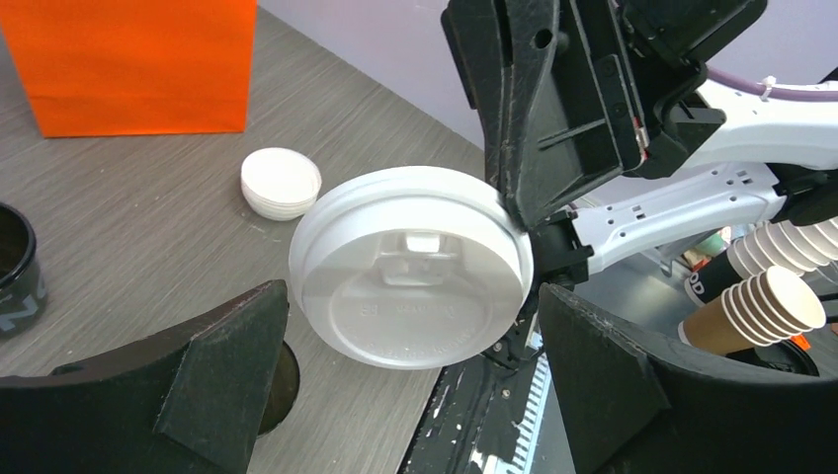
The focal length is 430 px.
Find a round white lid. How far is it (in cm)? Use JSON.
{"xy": [411, 256], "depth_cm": 13.3}
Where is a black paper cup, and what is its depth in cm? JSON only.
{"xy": [22, 278], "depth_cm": 30.5}
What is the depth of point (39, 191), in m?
0.427
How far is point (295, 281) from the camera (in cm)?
14.6
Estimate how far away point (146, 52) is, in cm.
43.0
